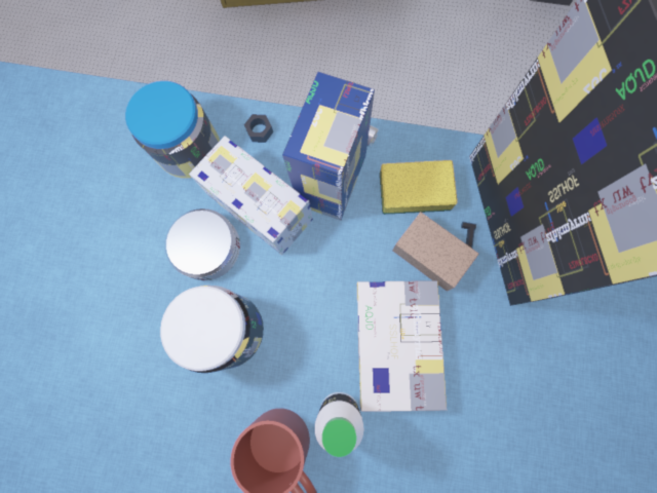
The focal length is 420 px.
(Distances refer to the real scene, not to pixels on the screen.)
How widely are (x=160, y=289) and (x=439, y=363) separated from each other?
1.137 ft

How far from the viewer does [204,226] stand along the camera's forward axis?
50.8 centimetres

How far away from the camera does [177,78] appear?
1611 mm

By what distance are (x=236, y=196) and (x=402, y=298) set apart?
8.72 inches

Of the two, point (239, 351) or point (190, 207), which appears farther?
point (190, 207)

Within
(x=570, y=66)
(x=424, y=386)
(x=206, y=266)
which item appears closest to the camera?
(x=570, y=66)

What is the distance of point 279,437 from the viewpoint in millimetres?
483

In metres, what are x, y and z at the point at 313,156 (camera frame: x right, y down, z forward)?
(-0.014, -0.084, 0.396)

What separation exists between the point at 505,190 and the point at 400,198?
117mm

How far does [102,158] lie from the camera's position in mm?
570

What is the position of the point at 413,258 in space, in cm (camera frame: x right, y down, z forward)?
(9.9, 1.4, 49.5)

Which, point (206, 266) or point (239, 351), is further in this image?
point (206, 266)

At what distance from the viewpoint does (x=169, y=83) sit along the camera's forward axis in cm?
48.1

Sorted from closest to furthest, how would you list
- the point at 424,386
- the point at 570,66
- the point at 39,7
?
1. the point at 570,66
2. the point at 424,386
3. the point at 39,7

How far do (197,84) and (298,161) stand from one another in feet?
4.575

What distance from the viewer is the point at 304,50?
1622mm

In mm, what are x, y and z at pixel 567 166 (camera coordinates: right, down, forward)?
(196, -65, 348)

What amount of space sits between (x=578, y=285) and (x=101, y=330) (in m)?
0.521

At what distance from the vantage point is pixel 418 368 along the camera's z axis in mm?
471

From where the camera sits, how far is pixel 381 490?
0.471 m

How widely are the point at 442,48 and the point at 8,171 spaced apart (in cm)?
149.7

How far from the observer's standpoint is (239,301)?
437 millimetres

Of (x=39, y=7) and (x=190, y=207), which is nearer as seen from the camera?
(x=190, y=207)
